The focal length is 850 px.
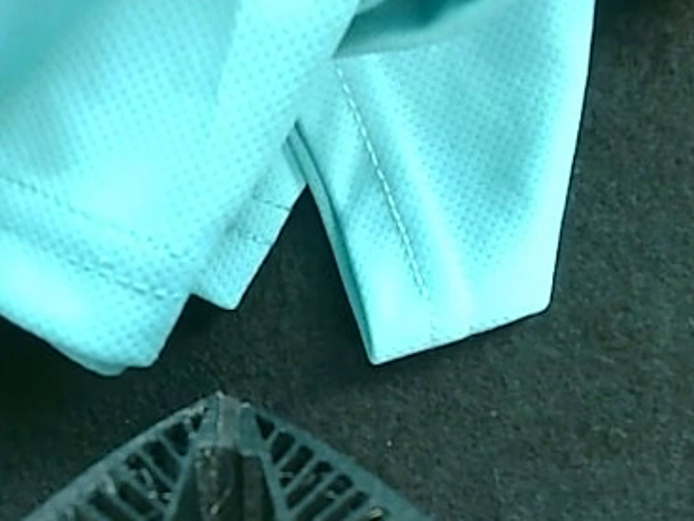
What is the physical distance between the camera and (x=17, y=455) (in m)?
0.154

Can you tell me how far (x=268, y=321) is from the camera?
6.26 inches

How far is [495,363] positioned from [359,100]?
0.055m

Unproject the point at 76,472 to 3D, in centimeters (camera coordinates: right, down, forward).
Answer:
(-5.0, 3.9, 15.4)

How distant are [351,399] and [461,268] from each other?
1.23 inches

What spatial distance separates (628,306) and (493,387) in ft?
0.093

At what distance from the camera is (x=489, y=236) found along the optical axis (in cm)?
16.1

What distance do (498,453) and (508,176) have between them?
0.165ft

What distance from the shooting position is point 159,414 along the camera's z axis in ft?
0.512

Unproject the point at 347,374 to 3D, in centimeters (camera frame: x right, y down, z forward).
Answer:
(0.0, 2.1, 15.7)

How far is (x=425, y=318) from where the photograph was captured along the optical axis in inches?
6.22

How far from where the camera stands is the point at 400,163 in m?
0.163

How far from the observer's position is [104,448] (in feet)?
0.507

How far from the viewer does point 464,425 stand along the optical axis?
15.5cm

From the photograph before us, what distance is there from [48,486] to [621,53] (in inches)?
5.30

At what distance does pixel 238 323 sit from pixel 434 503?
0.048 m

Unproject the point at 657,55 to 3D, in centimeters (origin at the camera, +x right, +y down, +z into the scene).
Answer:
(5.8, -3.8, 16.9)

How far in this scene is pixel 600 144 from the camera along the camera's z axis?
0.544ft
